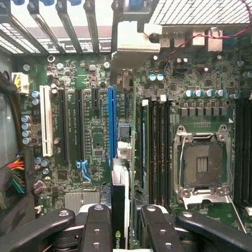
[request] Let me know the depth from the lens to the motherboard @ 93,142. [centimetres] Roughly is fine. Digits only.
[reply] 26
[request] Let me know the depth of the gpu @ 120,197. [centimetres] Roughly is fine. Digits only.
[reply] 13
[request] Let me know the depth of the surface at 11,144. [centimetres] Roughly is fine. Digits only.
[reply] 24
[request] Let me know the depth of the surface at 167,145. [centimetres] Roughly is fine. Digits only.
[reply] 27
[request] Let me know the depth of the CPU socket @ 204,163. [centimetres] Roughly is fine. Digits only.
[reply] 28
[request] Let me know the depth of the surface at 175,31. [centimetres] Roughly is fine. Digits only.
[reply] 24
